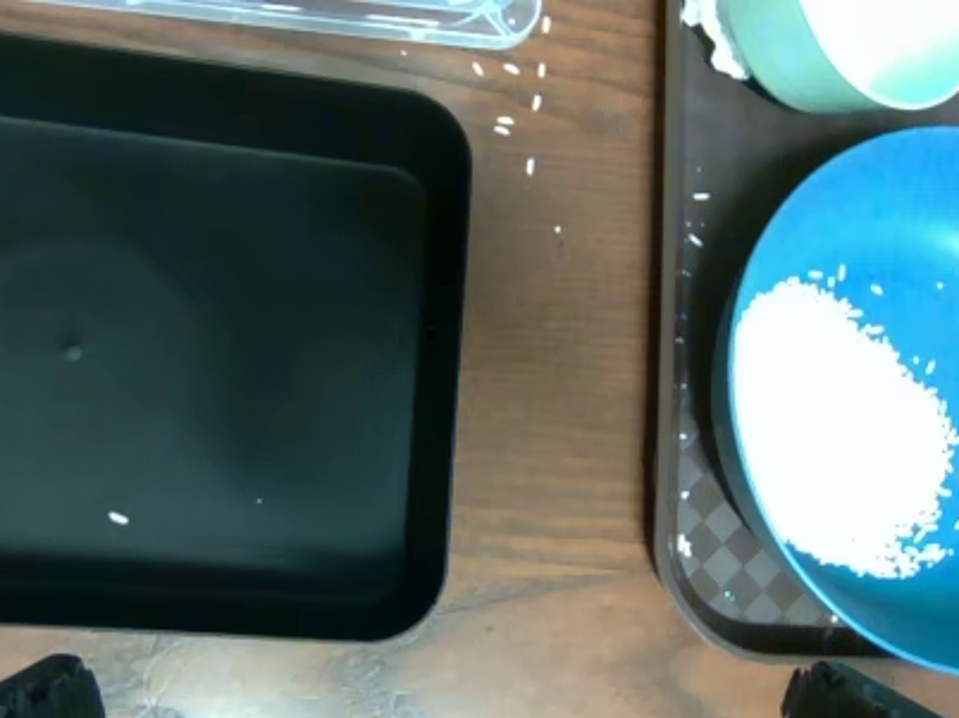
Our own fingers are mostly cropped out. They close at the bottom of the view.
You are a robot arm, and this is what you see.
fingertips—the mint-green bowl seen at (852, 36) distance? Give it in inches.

14.3

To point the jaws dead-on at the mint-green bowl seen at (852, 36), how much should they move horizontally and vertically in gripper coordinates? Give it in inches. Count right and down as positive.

(7.0, -3.1)

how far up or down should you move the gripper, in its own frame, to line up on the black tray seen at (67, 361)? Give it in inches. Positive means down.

1.0

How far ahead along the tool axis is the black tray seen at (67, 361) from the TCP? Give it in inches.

7.2

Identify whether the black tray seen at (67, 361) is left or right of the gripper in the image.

left

